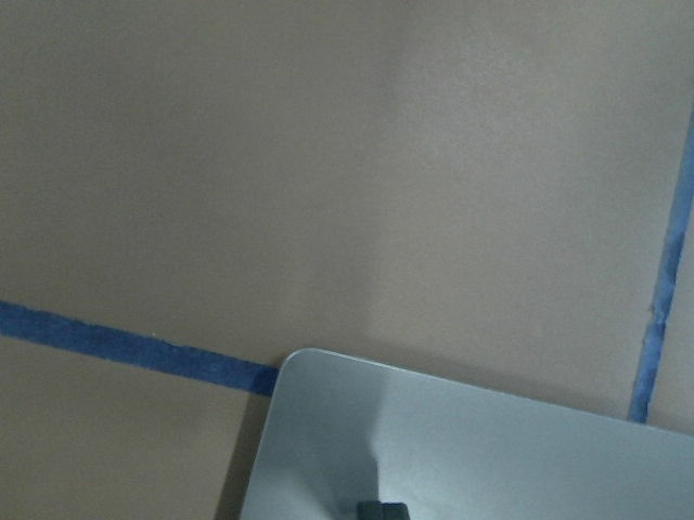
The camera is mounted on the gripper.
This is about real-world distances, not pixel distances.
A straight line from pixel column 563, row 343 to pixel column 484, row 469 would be 5.8 cm long.
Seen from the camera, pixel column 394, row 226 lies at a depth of 18.3 cm.
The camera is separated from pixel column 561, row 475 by 18.8 cm.
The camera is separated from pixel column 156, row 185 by 16.4 cm.
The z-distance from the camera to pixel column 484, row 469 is 18.0 cm.
